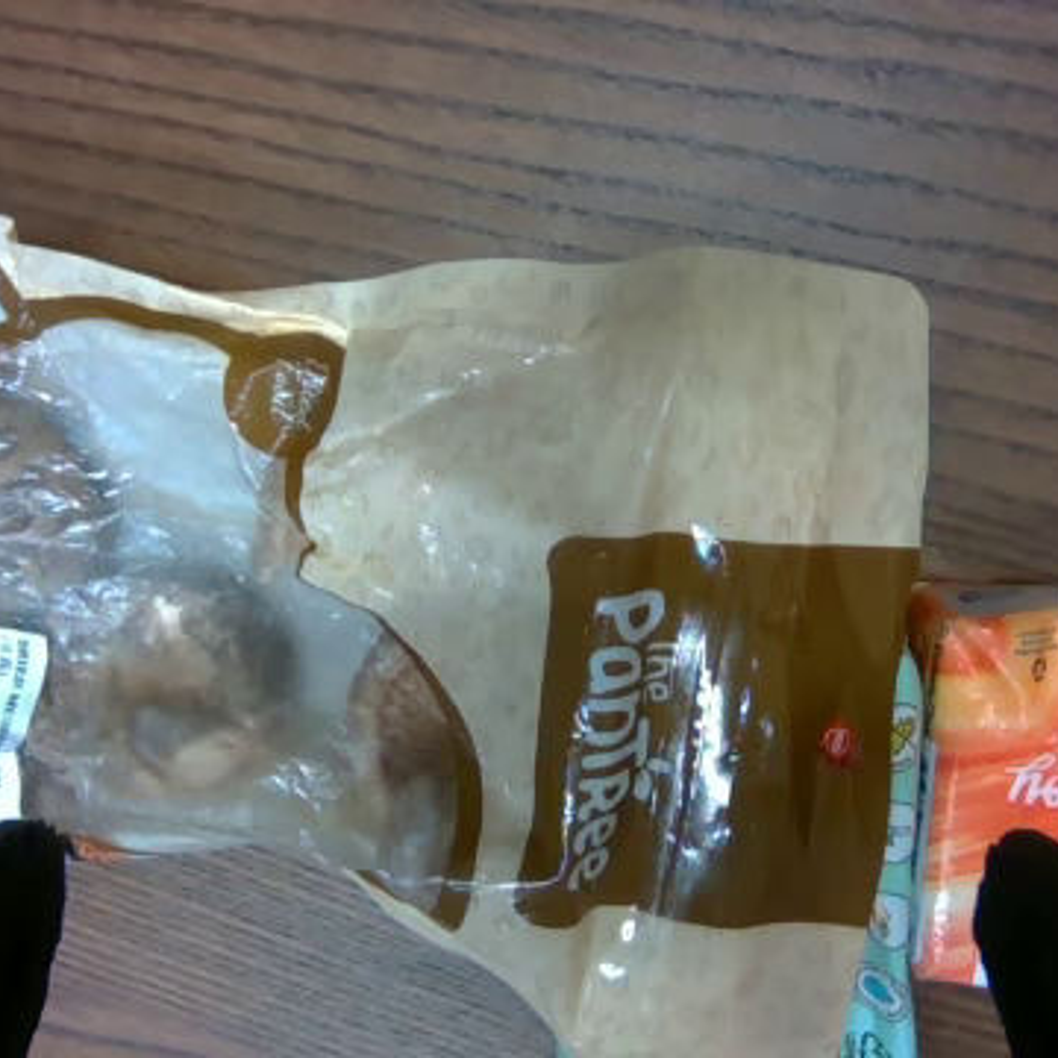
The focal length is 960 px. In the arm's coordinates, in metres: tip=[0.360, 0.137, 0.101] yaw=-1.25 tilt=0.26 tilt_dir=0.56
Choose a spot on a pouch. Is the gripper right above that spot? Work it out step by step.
Pouch: pixel (448, 559)
Going straight down, the gripper lands at: (551, 676)
Error right in the image ≈ -0.017 m
Error up in the image ≈ 0.017 m
Image right, in the arm's axes = (cos(yaw), sin(yaw)) = (cos(-1.25), sin(-1.25)) = (0.315, -0.949)
Image up, in the arm's axes = (-sin(yaw), cos(yaw)) = (0.949, 0.315)
Move = error right · image right + error up · image up = -0.017 · (0.315, -0.949) + 0.017 · (0.949, 0.315) = (0.011, 0.021) m
Target = tip + move = (0.360, 0.137) + (0.011, 0.021) = (0.371, 0.158) m
Distance to move = √(0.011² + 0.021²) = 0.024 m
Lined up (within 0.02 m)? 0.024 ≥ 0.02, so no
